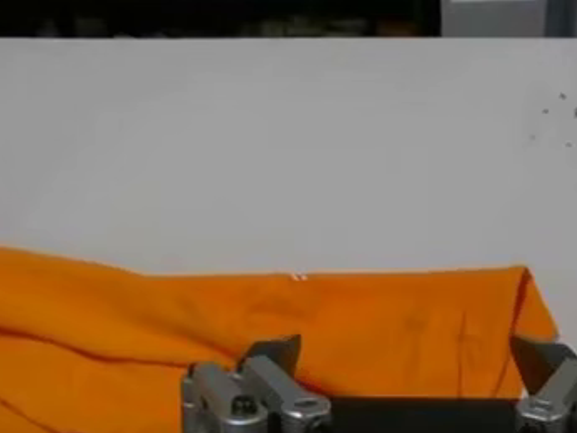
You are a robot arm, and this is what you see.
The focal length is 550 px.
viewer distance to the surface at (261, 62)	67 cm
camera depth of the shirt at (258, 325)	37 cm
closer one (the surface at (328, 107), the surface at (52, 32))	the surface at (328, 107)
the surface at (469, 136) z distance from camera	48 cm
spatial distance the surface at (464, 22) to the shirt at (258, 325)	143 cm
